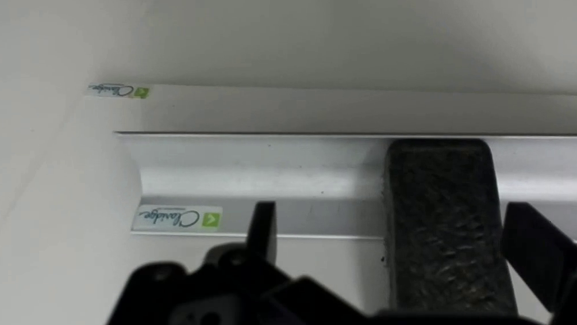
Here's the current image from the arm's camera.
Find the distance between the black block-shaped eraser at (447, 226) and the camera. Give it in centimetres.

18.4

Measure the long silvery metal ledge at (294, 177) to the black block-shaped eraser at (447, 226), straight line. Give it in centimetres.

9.0

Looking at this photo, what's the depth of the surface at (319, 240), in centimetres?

23.6

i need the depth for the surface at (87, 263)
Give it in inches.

9.5

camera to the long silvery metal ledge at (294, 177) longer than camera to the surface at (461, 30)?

no

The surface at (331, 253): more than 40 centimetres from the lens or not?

no

